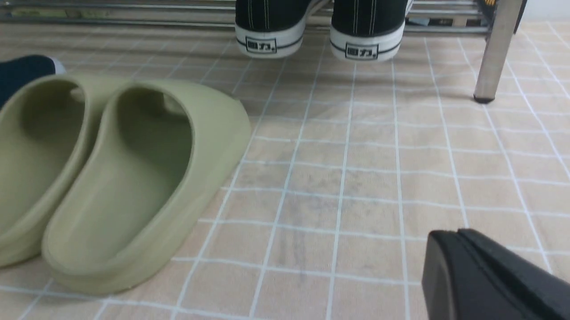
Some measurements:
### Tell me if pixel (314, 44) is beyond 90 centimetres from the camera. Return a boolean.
False

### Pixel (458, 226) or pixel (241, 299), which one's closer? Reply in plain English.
It looks like pixel (241, 299) is nearer.

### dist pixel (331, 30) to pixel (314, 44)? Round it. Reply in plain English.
Around 21 centimetres.

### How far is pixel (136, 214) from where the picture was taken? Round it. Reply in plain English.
31 centimetres.

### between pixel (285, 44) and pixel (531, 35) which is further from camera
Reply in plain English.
Pixel (531, 35).

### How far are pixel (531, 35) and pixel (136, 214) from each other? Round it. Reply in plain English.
I'd say 59 centimetres.

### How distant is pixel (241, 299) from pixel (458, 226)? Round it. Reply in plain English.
I'd say 17 centimetres.

